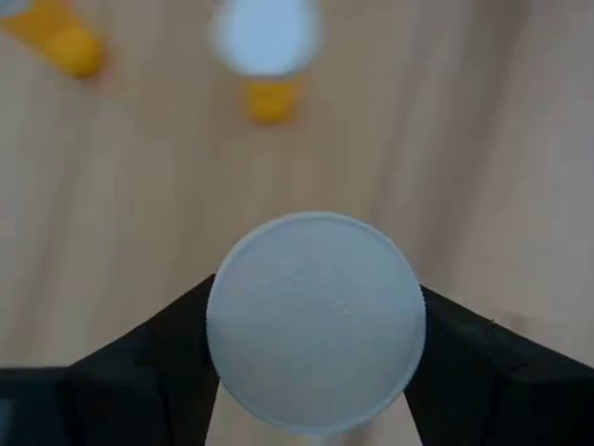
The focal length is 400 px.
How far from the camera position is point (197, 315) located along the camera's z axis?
7.7cm

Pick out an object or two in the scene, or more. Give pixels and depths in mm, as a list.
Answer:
- white cap [317,319]: 70 mm

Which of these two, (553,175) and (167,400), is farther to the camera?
(553,175)

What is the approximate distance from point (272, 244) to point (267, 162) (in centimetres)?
11.1

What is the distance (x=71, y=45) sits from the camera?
149 millimetres

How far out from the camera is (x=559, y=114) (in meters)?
0.189

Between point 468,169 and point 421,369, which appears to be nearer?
point 421,369

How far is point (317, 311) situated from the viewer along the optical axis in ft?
0.229

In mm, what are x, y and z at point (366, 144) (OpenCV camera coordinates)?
(31, -35, 182)

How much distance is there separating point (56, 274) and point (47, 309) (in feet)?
0.053

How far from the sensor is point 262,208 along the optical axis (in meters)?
0.179

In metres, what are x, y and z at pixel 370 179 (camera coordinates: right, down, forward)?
(0.033, -0.020, 0.183)

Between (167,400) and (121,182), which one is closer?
(167,400)

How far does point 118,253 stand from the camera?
0.175 m

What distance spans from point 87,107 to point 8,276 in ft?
0.274

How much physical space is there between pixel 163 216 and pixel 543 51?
188 millimetres

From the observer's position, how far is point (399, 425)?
7.40 inches

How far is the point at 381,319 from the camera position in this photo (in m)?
0.072
